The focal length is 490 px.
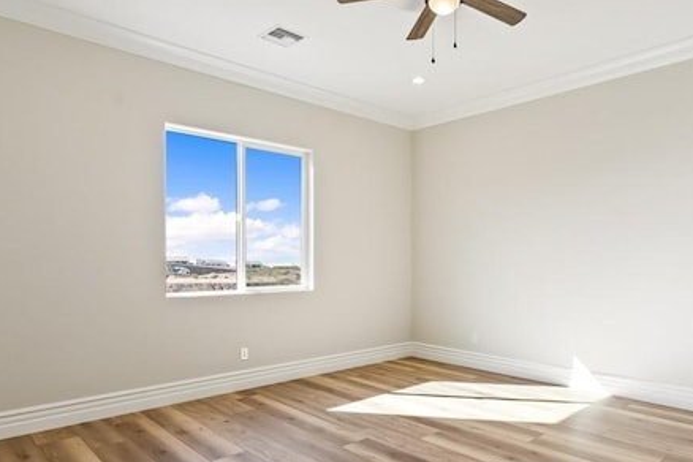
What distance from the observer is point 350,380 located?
4.72 metres

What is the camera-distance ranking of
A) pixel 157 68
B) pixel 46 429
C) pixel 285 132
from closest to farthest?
pixel 46 429 < pixel 157 68 < pixel 285 132

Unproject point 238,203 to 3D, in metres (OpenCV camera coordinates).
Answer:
(-0.97, -0.24, 4.69)

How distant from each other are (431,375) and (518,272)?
136 centimetres

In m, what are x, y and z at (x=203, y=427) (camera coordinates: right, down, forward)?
(-0.99, 1.38, 3.50)

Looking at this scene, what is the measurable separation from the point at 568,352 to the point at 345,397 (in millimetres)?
2099

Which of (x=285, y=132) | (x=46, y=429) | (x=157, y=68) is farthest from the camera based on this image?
(x=285, y=132)

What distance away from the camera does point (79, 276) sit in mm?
3737

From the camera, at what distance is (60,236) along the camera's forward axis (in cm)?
368

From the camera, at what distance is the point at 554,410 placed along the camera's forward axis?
364 centimetres

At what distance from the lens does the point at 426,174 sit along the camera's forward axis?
229 inches

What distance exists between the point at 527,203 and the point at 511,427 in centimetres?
231

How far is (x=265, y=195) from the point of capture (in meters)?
4.91

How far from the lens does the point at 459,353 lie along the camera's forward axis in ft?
17.4

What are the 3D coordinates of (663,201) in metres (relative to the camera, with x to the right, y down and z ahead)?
(2.59, -0.24, 3.77)

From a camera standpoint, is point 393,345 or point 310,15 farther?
point 393,345

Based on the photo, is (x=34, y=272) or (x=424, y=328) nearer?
(x=34, y=272)

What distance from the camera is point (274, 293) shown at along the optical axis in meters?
4.77

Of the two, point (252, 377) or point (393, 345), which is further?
point (393, 345)

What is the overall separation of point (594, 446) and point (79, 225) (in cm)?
383

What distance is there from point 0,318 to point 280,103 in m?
2.82

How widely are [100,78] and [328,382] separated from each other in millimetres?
3122

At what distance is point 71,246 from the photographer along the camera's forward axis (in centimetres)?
372
